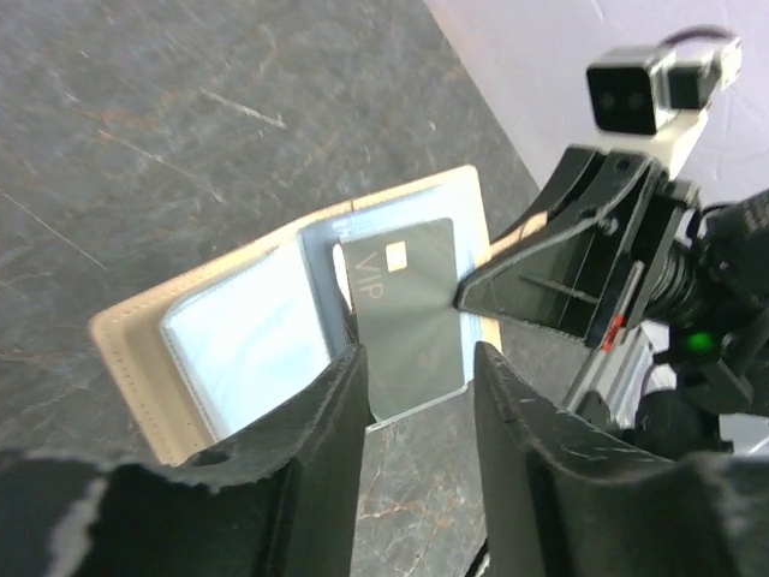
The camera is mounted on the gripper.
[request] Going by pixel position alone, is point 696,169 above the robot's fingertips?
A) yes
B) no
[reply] A) yes
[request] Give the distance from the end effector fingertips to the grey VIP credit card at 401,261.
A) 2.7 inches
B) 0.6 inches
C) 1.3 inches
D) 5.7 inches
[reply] A) 2.7 inches
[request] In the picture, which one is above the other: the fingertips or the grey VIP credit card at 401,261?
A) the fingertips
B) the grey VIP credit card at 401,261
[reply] B) the grey VIP credit card at 401,261
